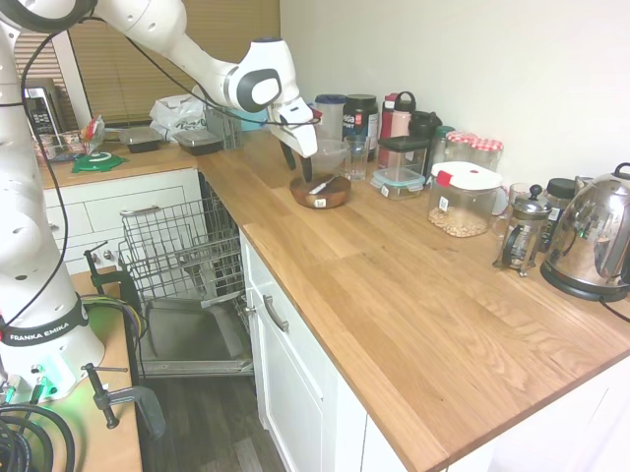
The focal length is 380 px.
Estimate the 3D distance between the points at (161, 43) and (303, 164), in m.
0.419
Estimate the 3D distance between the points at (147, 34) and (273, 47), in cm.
26.3
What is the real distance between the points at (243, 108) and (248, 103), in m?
0.017
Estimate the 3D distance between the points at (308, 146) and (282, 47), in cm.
21.4
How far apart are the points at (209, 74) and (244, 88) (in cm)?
11.8
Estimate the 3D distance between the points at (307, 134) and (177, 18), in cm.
34.9
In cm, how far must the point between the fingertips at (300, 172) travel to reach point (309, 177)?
5.0
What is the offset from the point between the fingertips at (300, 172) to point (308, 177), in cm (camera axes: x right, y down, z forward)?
2.2, 2.0, -4.0
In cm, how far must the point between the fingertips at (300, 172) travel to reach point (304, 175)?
5.4
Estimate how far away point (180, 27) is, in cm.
65.2
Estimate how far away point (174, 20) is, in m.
0.634
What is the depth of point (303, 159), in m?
0.956
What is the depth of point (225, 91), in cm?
81.0
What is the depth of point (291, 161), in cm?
106.1
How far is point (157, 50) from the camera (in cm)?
67.3
